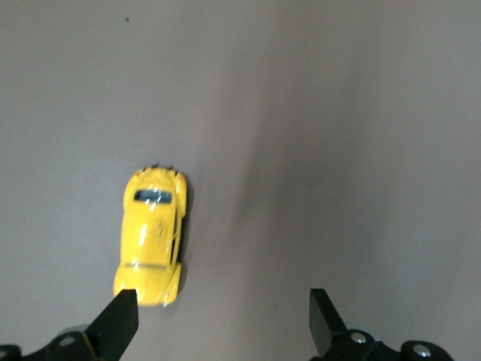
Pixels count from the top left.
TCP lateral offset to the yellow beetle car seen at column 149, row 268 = 5.7 cm left
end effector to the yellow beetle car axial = 4.3 cm
